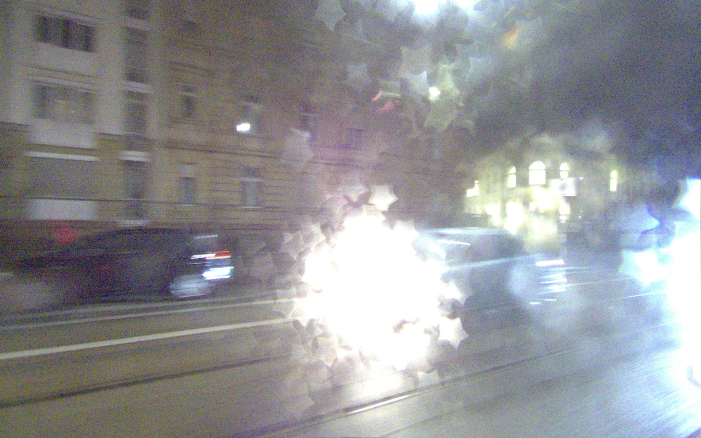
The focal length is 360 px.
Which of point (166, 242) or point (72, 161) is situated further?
point (72, 161)

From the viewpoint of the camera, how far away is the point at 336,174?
21084mm

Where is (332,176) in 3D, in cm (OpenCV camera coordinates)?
(-122, -254, 2093)

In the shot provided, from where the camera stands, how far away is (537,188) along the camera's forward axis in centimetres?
3225

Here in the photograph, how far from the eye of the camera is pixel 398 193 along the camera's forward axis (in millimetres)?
24527

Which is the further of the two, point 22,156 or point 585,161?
point 585,161

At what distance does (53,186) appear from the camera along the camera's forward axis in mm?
14687

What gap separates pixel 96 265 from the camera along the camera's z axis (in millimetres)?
6531

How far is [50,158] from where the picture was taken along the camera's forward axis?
14655 millimetres

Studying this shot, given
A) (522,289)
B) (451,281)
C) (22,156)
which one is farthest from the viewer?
(22,156)

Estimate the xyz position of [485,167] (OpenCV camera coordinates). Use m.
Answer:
(15.01, -5.92, 40.89)

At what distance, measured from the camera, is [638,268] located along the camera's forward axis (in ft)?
39.6

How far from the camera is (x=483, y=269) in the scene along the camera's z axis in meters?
5.47

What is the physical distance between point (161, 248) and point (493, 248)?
6.24 metres

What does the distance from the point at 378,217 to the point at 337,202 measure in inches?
119

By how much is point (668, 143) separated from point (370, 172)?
2001 cm

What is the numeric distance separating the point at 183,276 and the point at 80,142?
12058mm

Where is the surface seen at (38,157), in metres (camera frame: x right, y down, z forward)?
(-12.63, -2.48, 14.45)

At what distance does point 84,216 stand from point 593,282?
18.6 metres

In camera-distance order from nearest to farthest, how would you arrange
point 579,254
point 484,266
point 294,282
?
point 484,266, point 294,282, point 579,254

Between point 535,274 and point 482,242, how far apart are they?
109cm

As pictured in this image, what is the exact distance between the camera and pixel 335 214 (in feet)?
69.1

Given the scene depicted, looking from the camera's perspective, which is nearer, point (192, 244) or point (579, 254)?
point (192, 244)
